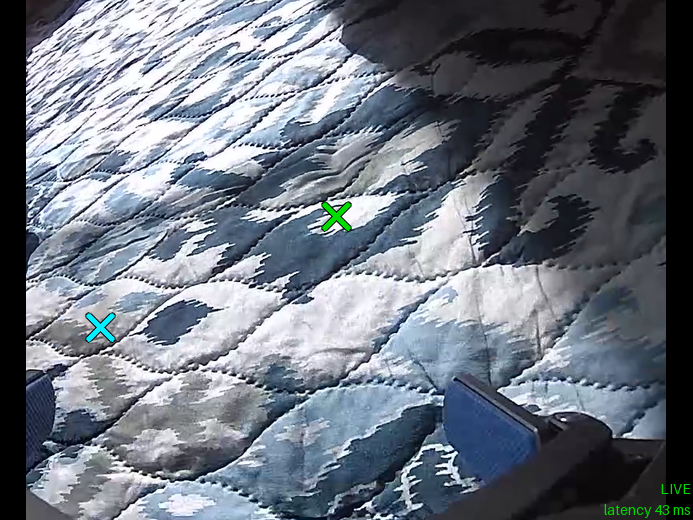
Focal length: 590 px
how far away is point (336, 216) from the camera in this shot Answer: 252 mm, roughly.
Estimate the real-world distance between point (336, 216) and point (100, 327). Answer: It comes to 126 mm.
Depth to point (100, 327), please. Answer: Maybe 268 mm.
